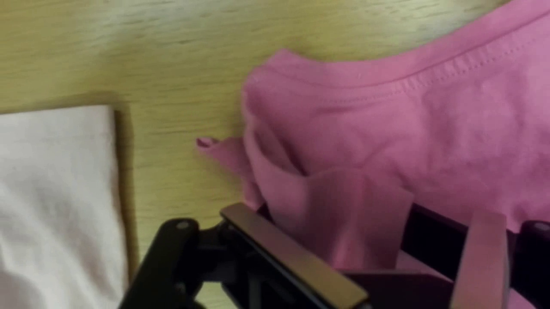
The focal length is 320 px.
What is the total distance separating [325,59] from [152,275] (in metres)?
0.12

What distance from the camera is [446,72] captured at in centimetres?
14.2

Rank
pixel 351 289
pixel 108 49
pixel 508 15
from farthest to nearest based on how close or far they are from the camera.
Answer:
1. pixel 108 49
2. pixel 508 15
3. pixel 351 289

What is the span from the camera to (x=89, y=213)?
0.17m

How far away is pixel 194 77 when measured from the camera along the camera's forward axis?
16.2 cm

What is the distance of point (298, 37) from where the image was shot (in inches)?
6.08

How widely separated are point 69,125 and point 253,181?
10.1cm

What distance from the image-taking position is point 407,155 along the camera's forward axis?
145 mm

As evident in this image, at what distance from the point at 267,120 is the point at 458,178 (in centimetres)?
9.2

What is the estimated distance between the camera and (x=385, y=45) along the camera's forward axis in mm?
149

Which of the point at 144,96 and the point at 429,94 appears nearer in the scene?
the point at 429,94

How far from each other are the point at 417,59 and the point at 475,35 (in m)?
0.03

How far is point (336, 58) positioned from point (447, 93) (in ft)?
0.17

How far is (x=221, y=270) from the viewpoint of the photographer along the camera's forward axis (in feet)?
0.36

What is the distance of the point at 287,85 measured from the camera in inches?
5.98

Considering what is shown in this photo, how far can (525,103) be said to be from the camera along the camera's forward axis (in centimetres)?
13.6

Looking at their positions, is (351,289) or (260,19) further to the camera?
(260,19)

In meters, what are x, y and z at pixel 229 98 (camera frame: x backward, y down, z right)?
(-0.161, -0.030, -0.024)

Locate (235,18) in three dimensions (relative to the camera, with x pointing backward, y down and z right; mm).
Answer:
(-156, -68, -20)

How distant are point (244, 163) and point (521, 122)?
126 mm

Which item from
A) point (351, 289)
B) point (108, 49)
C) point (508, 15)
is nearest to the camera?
point (351, 289)

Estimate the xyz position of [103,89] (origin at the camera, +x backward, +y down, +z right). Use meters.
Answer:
(-0.167, -0.035, -0.091)

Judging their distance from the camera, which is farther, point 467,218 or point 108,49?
point 108,49
